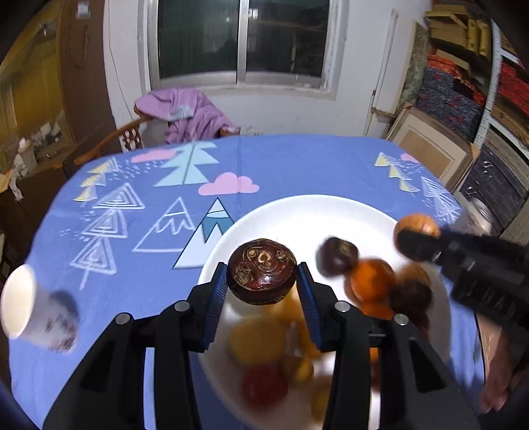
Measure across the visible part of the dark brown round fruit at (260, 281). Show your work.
True span ≈ 4.0 cm
Endpoints: (259, 305), (264, 238)
Span in the image = sqrt((264 - 259)^2 + (305 - 238)^2) = 67 px
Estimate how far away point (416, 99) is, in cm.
98.7
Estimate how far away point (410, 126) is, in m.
0.979
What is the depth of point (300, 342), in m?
0.129
